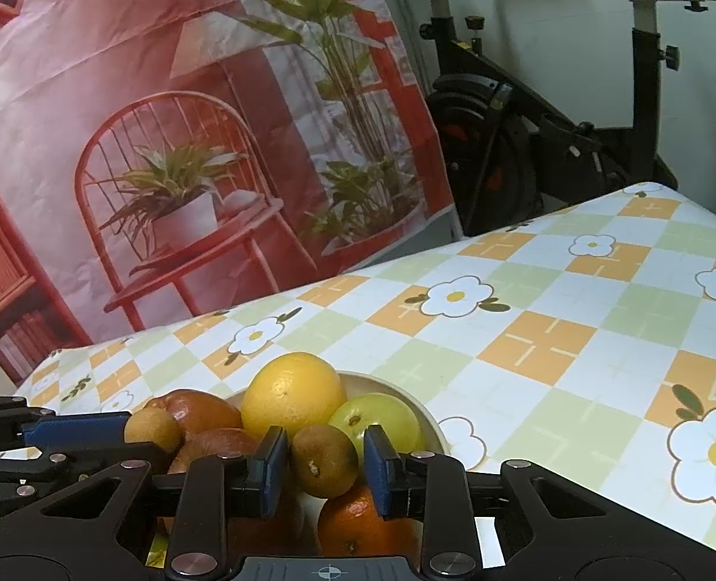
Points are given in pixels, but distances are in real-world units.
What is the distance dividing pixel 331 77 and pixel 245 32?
0.237m

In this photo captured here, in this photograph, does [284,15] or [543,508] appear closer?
[543,508]

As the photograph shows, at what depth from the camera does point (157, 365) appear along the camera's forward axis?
40.4cm

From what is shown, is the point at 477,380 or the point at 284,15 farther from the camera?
the point at 284,15

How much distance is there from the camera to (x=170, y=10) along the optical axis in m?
0.731

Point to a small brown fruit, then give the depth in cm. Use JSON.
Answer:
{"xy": [323, 460], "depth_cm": 13.0}

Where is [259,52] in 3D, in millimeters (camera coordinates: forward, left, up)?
(866, 209, 541)

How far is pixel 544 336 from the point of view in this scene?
24.7 centimetres

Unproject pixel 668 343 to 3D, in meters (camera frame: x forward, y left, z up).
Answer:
(0.199, -0.174, -0.024)

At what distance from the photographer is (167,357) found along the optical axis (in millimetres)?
411

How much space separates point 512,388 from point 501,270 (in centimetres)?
13.2

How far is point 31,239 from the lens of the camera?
26.77 inches

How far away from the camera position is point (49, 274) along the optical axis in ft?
2.346

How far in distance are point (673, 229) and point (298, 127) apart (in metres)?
0.844

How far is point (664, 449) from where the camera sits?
14.9 cm

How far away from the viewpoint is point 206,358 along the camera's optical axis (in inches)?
14.85

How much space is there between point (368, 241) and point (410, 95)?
0.419m

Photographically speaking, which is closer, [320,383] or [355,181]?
[320,383]
